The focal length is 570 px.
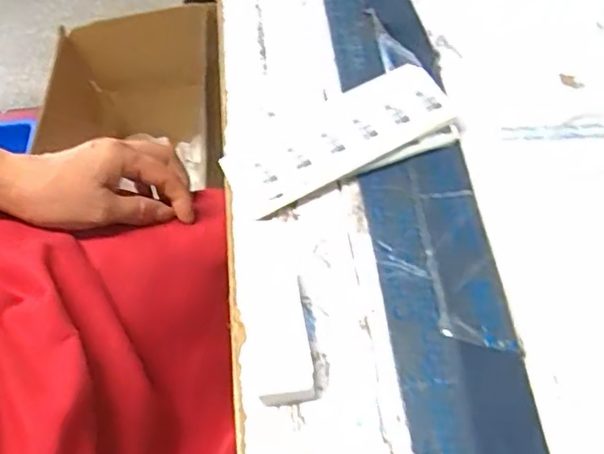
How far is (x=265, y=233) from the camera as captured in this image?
0.38 m

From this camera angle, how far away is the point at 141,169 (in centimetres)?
42.8

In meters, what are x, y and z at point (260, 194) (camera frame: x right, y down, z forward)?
(-0.028, -0.022, 0.386)

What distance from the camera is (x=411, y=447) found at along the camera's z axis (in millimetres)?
301

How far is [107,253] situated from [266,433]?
20.0 centimetres

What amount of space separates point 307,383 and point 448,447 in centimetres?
8.1

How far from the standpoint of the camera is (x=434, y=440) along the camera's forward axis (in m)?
0.30

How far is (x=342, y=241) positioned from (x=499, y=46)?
0.22m

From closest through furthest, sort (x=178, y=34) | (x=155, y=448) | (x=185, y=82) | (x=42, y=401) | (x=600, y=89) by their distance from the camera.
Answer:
1. (x=42, y=401)
2. (x=155, y=448)
3. (x=600, y=89)
4. (x=178, y=34)
5. (x=185, y=82)

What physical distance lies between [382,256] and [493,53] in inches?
8.04

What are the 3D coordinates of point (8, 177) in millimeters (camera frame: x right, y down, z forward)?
(-200, -33, 389)

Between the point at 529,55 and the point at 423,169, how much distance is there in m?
0.14

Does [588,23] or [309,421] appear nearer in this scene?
[309,421]

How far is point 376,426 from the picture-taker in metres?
0.31

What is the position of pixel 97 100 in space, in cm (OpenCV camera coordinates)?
(-42.5, -26.2, 118.8)

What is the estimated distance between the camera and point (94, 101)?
1.19 m

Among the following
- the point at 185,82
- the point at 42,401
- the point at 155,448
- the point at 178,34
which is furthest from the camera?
the point at 185,82

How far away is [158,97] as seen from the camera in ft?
4.35

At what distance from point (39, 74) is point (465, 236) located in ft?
5.09

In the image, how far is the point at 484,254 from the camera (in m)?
0.35

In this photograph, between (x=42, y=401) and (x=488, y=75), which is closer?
(x=42, y=401)

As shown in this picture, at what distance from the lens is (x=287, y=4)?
0.51 meters

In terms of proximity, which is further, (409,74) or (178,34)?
(178,34)
